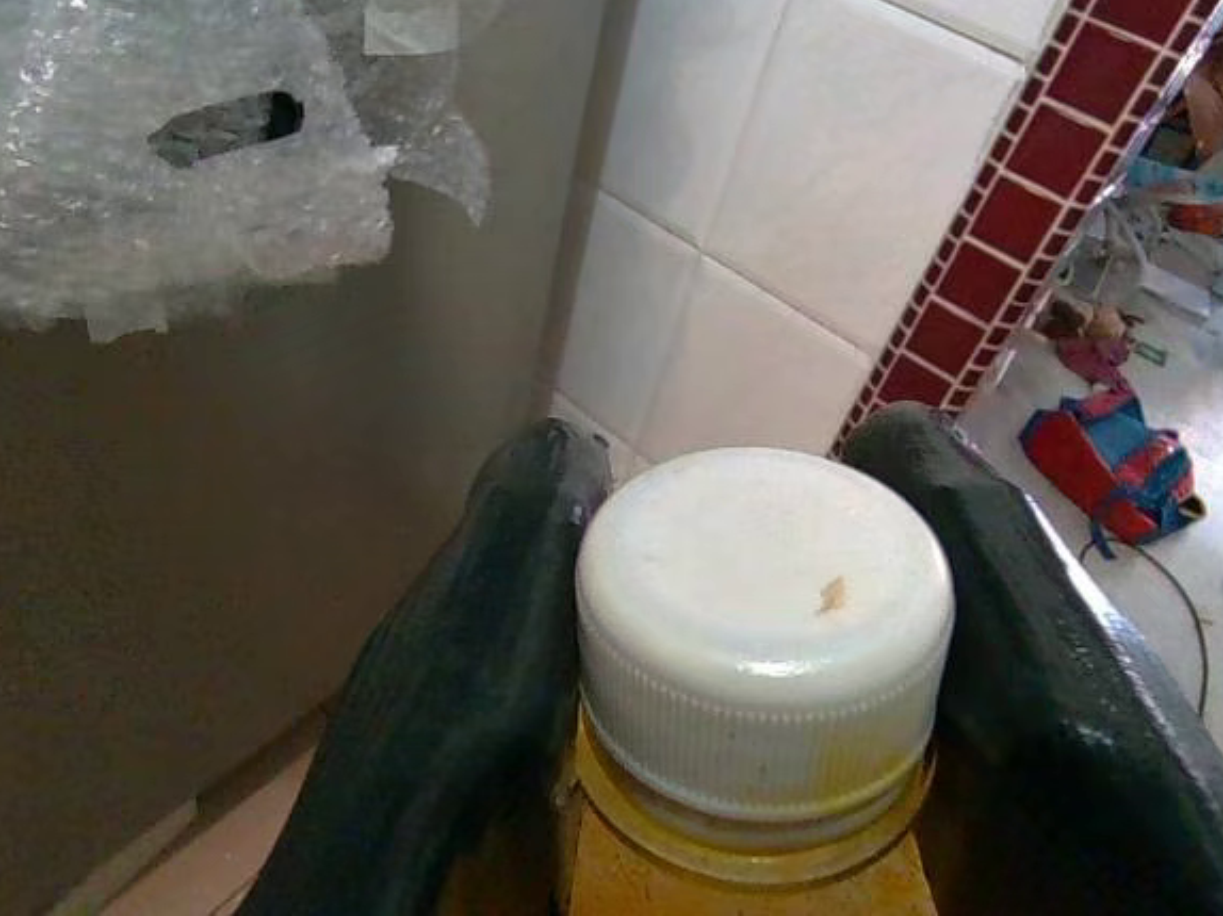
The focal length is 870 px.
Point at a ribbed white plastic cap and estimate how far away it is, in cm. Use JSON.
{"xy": [763, 595], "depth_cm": 6.0}
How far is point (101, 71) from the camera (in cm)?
24.9
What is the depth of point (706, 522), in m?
0.067
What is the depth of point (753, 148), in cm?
63.8
